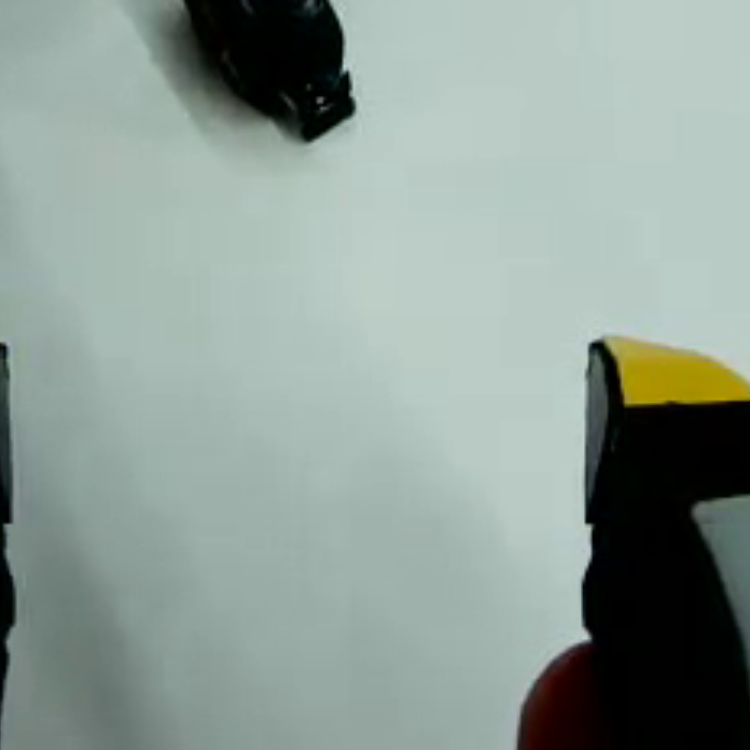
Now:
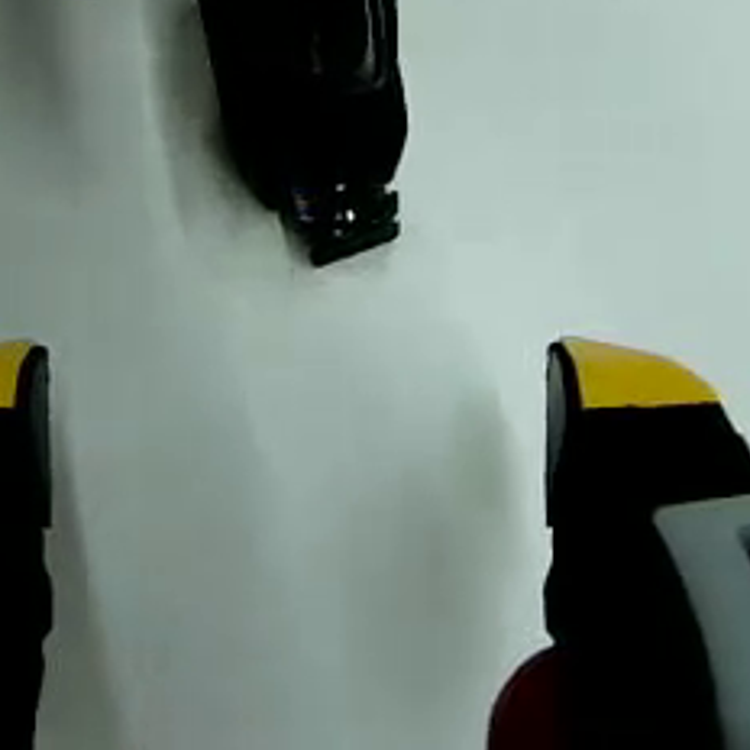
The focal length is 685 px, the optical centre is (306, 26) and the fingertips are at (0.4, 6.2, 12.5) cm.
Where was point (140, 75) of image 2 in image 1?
[141, 59]
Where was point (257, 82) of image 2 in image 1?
[243, 22]
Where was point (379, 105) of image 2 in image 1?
[322, 22]
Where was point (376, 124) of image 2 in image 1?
[323, 36]
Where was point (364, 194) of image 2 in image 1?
[326, 85]
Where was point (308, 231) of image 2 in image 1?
[297, 117]
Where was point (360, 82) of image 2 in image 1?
[307, 10]
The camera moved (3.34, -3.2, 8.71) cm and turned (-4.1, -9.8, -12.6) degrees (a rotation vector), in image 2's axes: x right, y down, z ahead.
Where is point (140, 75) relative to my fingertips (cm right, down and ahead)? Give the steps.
In image 1: (141, 59)
Lens distortion: small
Corrected for the turn = (141, 59) rotated by (4.1, 9.8, 12.6) degrees = (262, -13)
Disparity in x = 262 - 140 = 122 px
Pixels from centre = 262 - 306 = -44 px
Depth = (focal length · move right - pixels from centre · move ahead) / disparity = (685 · 3.34 - (-44) · 8.71) / 122 = (2287.9 - (-383.24)) / 122 = 2671.14 / 122 = 21.9 cm
Right of the camera = (x - centre x) · depth / focal length = (140 - 306) · 21.9 / 685 = -5.3 cm
Down from the camera = (y - centre y) · depth / focal length = (75 - 26) · 21.9 / 685 = 1.6 cm
Offset = (right, down, depth) - fingertips = (-5.3, 1.6, 21.9) - (0.4, 6.2, 12.5) = (-5.7, -4.6, 9.4) cm
Would closing now pinch that exact spot? no
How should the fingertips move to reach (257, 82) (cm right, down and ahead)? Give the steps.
In image 1: (243, 22)
Lens distortion: small
Corrected for the turn = (243, 22) rotated by (4.1, 9.8, 12.6) degrees = (367, -28)
Disparity in x = 367 - 257 = 110 px
Pixels from centre = 367 - 306 = 61 px
Depth = (focal length · move right - pixels from centre · move ahead) / disparity = (685 · 3.34 - 61 · 8.71) / 110 = (2287.9 - 531.31) / 110 = 1756.59 / 110 = 16.0 cm
Right of the camera = (x - centre x) · depth / focal length = (257 - 306) · 16.0 / 685 = -1.1 cm
Down from the camera = (y - centre y) · depth / focal length = (82 - 26) · 16.0 / 685 = 1.3 cm
Offset = (right, down, depth) - fingertips = (-1.1, 1.3, 16.0) - (0.4, 6.2, 12.5) = (-1.5, -4.9, 3.5) cm
Would closing now pinch that exact spot? no
